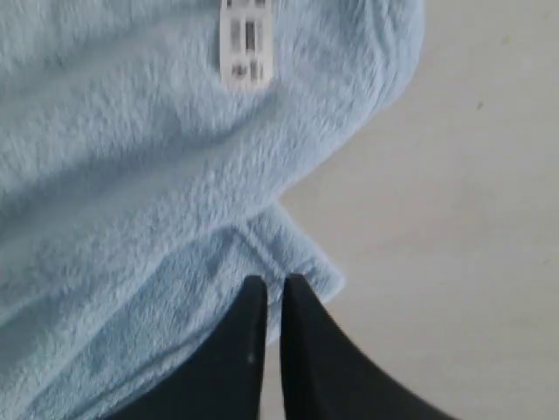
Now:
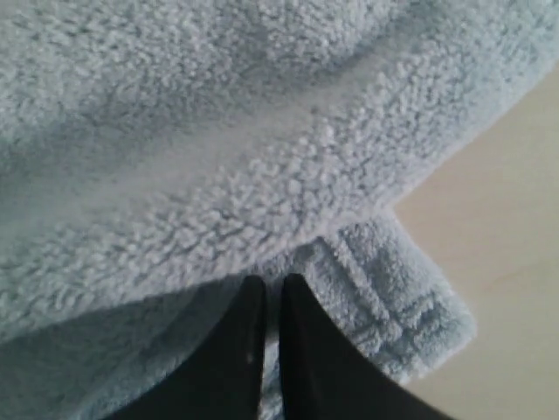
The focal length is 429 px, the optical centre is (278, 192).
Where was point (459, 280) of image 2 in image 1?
[343, 250]
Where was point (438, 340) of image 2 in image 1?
[322, 290]
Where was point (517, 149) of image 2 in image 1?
[377, 160]
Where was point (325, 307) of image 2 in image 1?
[246, 271]
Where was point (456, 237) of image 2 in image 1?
[339, 222]
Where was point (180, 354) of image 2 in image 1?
[154, 304]
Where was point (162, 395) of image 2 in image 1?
on the gripper
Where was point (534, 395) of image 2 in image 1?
[403, 328]
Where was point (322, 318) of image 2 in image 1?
on the gripper
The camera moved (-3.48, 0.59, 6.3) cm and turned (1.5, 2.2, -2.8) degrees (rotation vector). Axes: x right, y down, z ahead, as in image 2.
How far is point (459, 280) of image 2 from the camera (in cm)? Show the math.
Match in image 1: (343, 250)
Lens distortion: small
With the camera's turn undone = (343, 250) rotated by (-1.5, -2.2, 2.8) degrees = (323, 264)
Shift in x = 323 − 459 = -136 px
Pixels from centre = 323 − 278 = 45 px
Depth = (focal length × move right − pixels from centre × move ahead) ÷ shift = (429 × (-3.48) − 45 × 6.3) ÷ (-136) = (-1492.92 − 283.5) ÷ (-136) = -1776.42 ÷ (-136) = 13.1 cm
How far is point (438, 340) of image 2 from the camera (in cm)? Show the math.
Match in image 1: (322, 290)
Lens distortion: small
With the camera's turn undone = (322, 290) rotated by (-1.5, -2.2, 2.8) degrees = (301, 303)
Shift in x = 301 − 438 = -137 px
Pixels from centre = 301 − 278 = 23 px
Depth = (focal length × move right − pixels from centre × move ahead) ÷ shift = (429 × (-3.48) − 23 × 6.3) ÷ (-137) = (-1492.92 − 144.9) ÷ (-137) = -1637.82 ÷ (-137) = 12.0 cm
